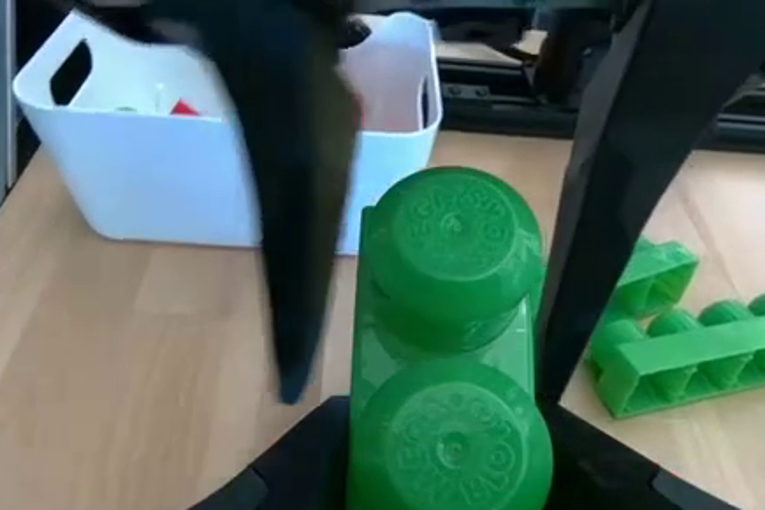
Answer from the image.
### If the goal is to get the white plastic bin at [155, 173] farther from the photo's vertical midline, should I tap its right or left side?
right

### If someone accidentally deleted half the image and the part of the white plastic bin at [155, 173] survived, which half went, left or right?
right

